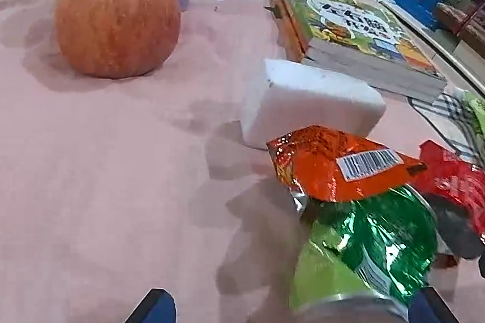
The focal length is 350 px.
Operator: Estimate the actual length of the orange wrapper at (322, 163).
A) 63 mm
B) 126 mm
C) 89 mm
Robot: A
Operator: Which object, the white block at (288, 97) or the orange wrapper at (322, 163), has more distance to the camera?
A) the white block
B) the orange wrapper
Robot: A
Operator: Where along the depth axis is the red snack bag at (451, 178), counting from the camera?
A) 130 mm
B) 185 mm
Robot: B
